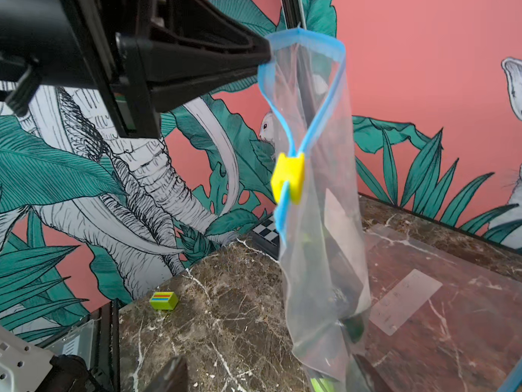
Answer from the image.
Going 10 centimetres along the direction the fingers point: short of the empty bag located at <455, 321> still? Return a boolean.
true
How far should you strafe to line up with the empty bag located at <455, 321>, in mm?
Roughly 294 millimetres to the right for the empty bag located at <455, 321>.
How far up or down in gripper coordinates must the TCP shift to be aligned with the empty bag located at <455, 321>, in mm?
In the gripper's own frame, the vertical correction needed to align with the empty bag located at <455, 321> is 218 millimetres down.
